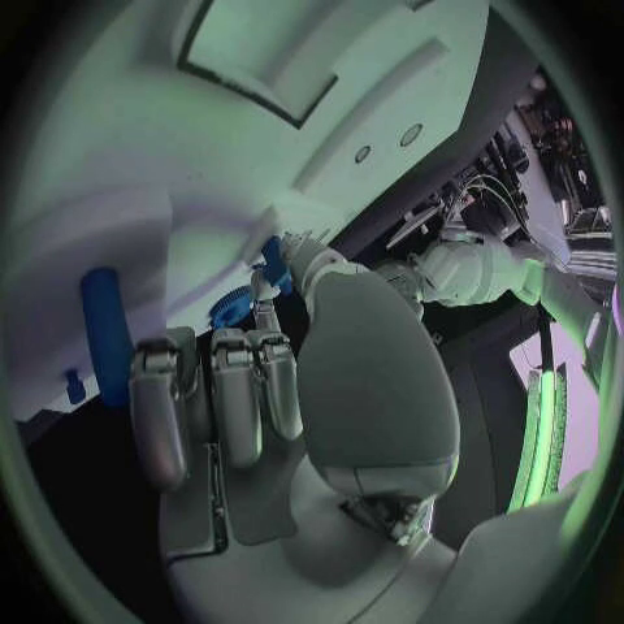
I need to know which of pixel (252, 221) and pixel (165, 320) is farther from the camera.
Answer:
Pixel (165, 320)
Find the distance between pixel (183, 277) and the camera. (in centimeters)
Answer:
10.1 cm
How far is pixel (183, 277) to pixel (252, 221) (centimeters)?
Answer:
5.5 cm
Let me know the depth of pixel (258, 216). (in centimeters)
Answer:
10.3 cm
